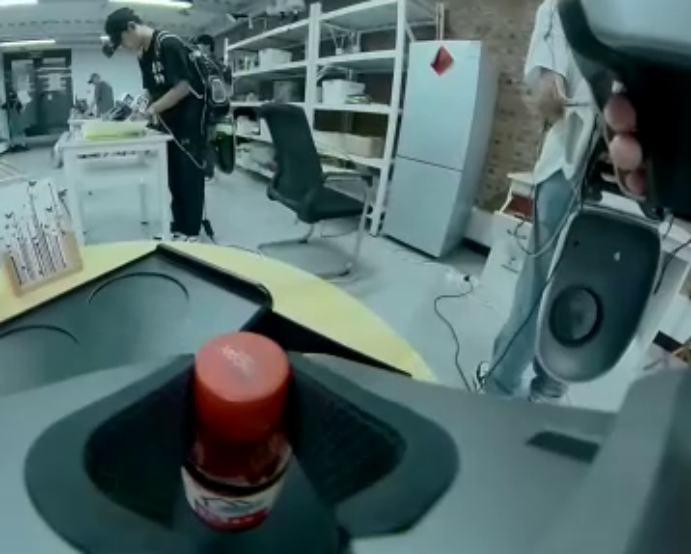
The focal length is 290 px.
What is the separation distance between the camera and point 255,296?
0.775 ft

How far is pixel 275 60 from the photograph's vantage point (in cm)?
265.0

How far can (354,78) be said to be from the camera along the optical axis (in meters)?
2.732

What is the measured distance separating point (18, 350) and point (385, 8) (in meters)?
2.759

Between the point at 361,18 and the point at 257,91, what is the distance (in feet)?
7.084

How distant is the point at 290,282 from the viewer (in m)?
0.408

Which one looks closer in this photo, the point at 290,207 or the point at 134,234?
the point at 290,207

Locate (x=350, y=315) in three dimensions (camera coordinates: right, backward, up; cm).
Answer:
(0.6, -37.1, -4.7)

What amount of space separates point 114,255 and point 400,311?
5.008ft

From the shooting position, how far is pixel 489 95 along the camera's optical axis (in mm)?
1865

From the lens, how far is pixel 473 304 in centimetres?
189.7

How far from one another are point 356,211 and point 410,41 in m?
1.526

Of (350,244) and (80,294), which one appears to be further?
(350,244)

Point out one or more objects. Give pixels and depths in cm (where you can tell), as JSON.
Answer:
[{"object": "open black box", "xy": [99, 334], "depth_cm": 15.6}, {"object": "small bottle", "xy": [238, 431]}]

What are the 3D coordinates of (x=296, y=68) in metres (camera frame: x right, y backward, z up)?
(-0.386, -2.562, 2.181)

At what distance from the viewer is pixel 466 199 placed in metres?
2.194

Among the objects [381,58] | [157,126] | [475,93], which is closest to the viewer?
[157,126]

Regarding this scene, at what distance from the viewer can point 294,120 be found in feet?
4.027
